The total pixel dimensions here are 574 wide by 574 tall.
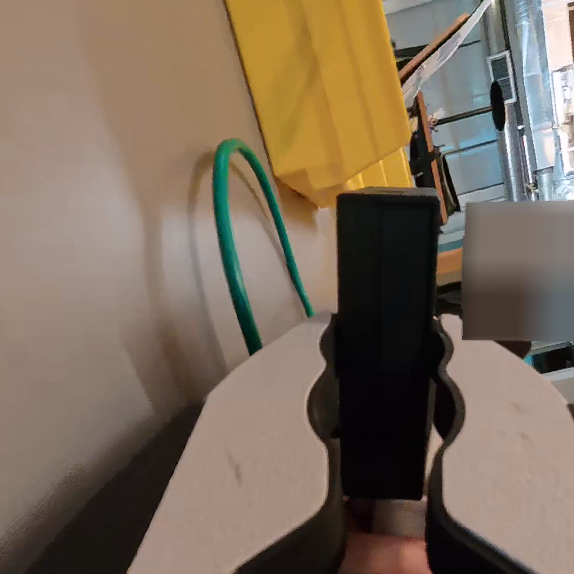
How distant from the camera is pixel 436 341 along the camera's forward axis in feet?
0.364

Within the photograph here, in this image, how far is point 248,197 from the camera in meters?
0.295

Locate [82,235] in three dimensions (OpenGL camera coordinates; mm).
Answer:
(-50, 11, -142)

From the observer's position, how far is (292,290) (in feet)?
1.084

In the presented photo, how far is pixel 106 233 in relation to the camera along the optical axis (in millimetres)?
151

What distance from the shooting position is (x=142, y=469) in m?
0.081

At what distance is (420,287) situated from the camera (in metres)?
0.111

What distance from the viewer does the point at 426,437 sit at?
11.7 cm

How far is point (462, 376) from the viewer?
0.092 metres

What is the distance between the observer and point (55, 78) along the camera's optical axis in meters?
0.154
